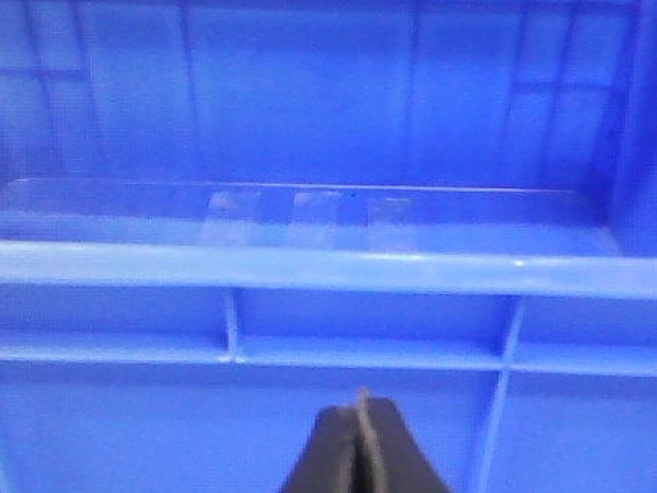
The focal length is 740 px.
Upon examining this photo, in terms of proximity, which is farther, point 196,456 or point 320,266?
point 196,456

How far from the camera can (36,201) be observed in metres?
0.458

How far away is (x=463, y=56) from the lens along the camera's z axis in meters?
0.420

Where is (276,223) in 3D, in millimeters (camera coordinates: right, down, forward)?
(-31, -13, 438)

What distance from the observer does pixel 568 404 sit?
7.30 inches

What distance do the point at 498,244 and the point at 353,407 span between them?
1.062 ft

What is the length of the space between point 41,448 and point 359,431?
0.434 ft

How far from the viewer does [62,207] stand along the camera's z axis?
452 millimetres

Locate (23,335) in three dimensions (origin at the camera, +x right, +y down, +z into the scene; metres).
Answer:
(-0.072, 0.021, 0.178)

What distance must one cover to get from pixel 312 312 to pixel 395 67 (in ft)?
0.932

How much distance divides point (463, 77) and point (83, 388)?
30.6 centimetres

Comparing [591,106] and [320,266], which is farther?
[591,106]

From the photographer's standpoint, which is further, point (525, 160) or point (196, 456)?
point (525, 160)

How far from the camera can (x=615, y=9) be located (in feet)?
1.316

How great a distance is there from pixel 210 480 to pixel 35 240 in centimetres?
26.6

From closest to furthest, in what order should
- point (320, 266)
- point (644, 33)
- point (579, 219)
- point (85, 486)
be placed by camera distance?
point (320, 266) < point (85, 486) < point (644, 33) < point (579, 219)

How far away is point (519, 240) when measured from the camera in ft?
1.392

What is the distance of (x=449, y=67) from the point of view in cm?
42.3

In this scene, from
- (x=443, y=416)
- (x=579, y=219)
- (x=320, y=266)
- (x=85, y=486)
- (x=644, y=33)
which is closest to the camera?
(x=320, y=266)

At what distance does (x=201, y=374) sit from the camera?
184 millimetres

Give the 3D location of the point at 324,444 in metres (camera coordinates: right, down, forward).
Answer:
(0.000, 0.026, 0.098)

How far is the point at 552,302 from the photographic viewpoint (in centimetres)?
16.5

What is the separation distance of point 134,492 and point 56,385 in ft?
0.145
